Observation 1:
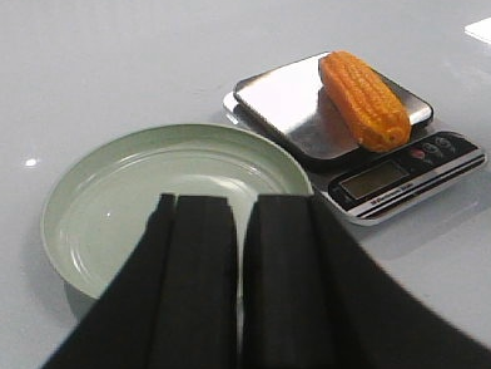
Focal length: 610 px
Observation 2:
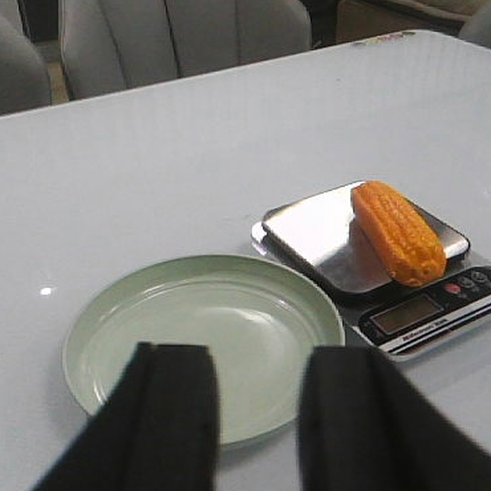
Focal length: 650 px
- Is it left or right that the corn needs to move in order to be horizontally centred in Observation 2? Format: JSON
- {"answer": "left"}
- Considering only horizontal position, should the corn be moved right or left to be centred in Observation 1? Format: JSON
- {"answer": "left"}
